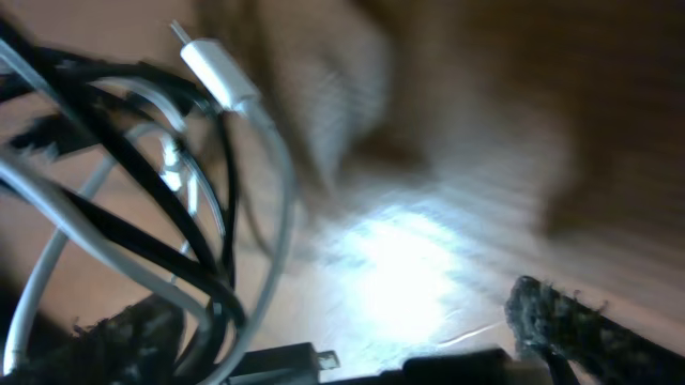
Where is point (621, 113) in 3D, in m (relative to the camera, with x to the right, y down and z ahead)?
(0.073, -0.020, 0.089)

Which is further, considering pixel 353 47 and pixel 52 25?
pixel 52 25

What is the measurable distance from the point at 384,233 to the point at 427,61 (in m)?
0.062

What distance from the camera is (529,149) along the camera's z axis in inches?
3.98

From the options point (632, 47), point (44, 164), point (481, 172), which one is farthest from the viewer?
point (44, 164)

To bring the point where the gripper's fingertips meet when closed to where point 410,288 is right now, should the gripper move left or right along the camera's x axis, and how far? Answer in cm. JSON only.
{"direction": "right", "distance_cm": 2.8}

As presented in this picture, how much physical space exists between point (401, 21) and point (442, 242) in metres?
0.073

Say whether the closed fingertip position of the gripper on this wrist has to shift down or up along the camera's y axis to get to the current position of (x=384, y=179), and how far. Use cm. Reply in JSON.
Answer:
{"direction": "up", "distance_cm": 3.9}

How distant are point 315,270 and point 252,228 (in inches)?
1.37

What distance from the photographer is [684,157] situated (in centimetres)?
8.7

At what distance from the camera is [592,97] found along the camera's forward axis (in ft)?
0.298

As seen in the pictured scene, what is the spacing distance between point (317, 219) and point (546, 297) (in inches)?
3.30

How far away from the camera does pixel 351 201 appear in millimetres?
132

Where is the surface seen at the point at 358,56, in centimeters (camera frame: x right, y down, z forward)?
(0.6, -4.4, 11.2)

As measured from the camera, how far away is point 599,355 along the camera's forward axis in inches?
2.64

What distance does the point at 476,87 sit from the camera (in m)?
0.101

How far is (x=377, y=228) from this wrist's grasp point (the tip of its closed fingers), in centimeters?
4.4

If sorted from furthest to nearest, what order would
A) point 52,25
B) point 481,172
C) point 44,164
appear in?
point 44,164 → point 52,25 → point 481,172

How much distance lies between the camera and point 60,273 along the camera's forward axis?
0.255 meters

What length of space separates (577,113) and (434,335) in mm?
93

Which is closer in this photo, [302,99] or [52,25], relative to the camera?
[302,99]

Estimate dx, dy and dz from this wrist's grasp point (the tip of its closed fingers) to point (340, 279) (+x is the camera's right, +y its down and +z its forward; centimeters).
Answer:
(0.1, 0.3, 5.2)

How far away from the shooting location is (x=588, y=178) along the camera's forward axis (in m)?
0.097

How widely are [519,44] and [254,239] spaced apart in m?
0.127

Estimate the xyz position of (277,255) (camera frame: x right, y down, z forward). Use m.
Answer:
(-0.028, 0.029, 0.156)

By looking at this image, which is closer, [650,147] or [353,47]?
[650,147]

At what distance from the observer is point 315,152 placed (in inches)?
5.16
